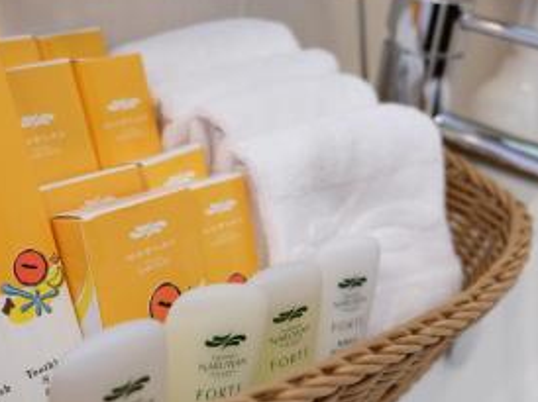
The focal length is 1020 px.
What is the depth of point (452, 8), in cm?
53.4
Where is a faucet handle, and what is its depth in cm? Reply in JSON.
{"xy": [456, 12], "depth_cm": 53.5}
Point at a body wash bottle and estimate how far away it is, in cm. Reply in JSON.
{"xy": [213, 344], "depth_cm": 36.9}
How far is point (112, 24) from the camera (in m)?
0.511
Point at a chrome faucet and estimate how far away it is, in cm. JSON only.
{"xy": [523, 157], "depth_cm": 51.2}
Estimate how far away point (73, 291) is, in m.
0.390
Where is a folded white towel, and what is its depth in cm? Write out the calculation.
Pixel: (360, 201)
Edges: (262, 136), (460, 273)
Size in pixels = sqrt((460 - 262)^2 + (273 - 136)^2) = 241 px
Actual size ≈ 10.7 cm
Distance from the camera = focal length * actual size / size in pixels = 1020 * 10.7 / 241 = 45.3 cm
